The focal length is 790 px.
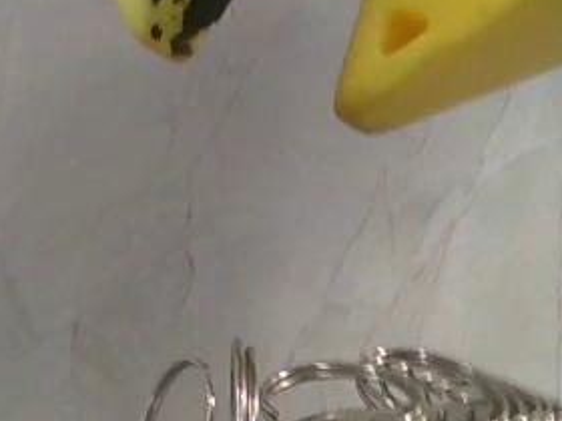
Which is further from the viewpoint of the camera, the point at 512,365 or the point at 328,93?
the point at 328,93

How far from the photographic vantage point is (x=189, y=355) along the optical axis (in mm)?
305

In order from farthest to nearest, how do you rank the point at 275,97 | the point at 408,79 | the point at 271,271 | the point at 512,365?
the point at 275,97 > the point at 271,271 > the point at 512,365 > the point at 408,79

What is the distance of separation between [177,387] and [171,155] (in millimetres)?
110

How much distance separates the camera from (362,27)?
0.10 m

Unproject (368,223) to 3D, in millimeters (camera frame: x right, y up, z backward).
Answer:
(35, -5, -320)

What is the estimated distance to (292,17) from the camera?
0.39 metres

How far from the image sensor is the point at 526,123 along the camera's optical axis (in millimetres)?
330

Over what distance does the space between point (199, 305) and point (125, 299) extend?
32mm

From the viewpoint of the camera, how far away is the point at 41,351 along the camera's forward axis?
0.32 metres

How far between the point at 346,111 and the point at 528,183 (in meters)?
0.23

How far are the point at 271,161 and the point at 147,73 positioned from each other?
88 millimetres

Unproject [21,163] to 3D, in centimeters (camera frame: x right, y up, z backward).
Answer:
(-12.5, 2.3, -37.2)

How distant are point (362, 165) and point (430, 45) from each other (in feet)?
0.79

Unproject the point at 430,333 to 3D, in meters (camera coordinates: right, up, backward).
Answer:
(0.054, -0.045, -0.292)

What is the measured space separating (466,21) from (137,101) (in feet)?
0.99

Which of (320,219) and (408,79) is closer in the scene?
(408,79)

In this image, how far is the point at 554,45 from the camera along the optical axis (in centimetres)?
9.9

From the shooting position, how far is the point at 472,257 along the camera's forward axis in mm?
304

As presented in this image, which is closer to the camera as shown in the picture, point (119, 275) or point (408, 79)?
point (408, 79)

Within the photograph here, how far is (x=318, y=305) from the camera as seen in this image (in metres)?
0.31

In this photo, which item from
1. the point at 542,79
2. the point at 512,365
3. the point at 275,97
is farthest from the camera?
the point at 275,97

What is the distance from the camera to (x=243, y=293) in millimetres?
314
